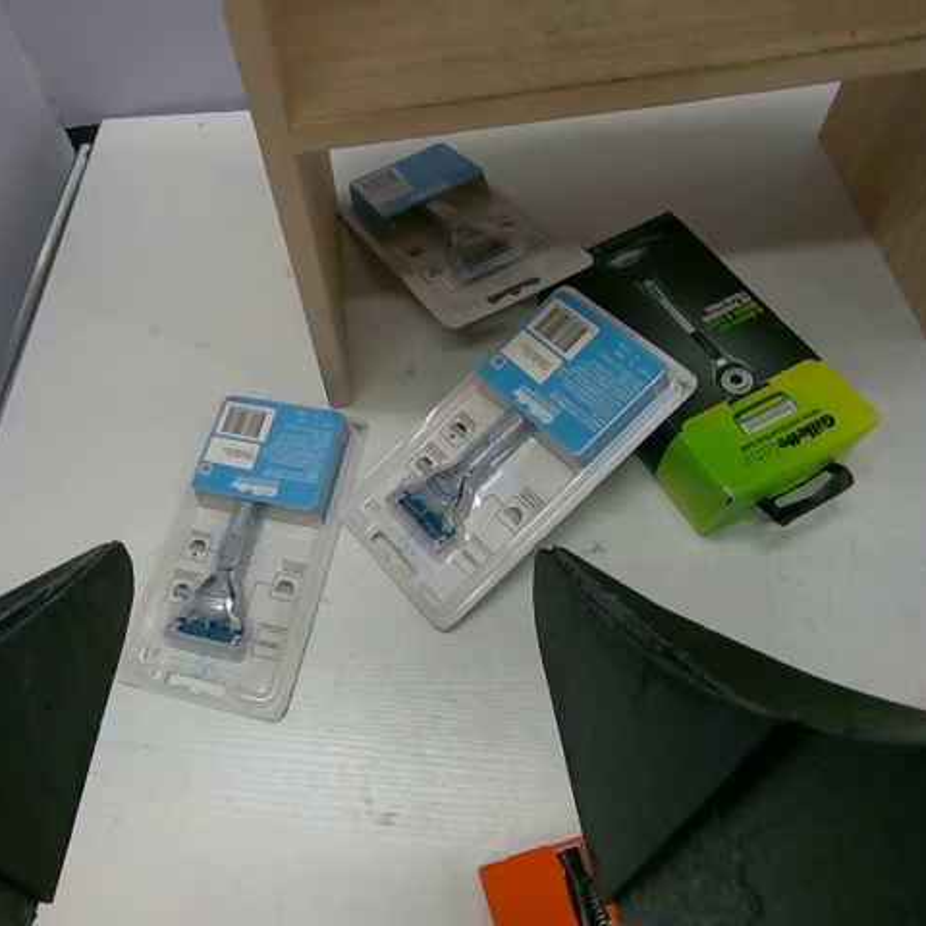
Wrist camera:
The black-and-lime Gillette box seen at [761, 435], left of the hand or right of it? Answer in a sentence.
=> Relative to the end effector, the black-and-lime Gillette box falls on the right.
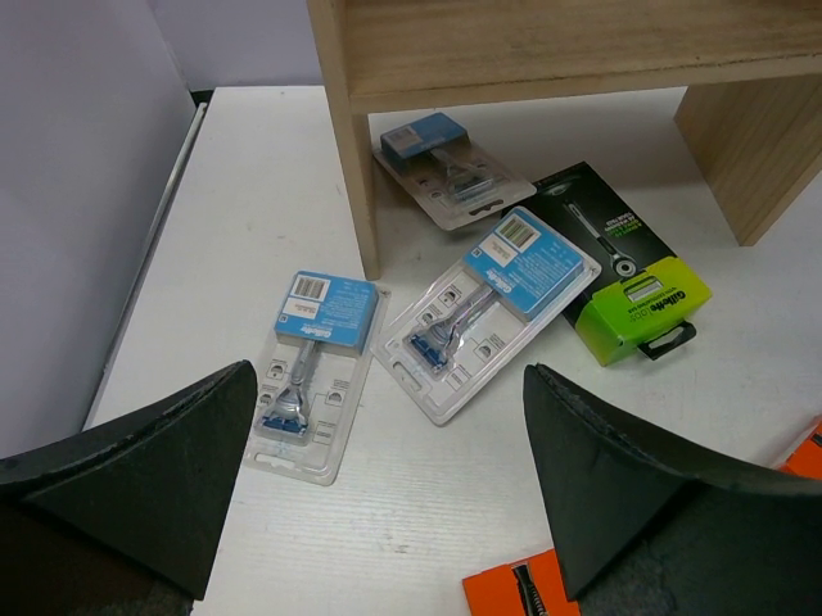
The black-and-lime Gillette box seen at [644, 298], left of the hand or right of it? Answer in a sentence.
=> Relative to the end effector, the black-and-lime Gillette box falls on the right.
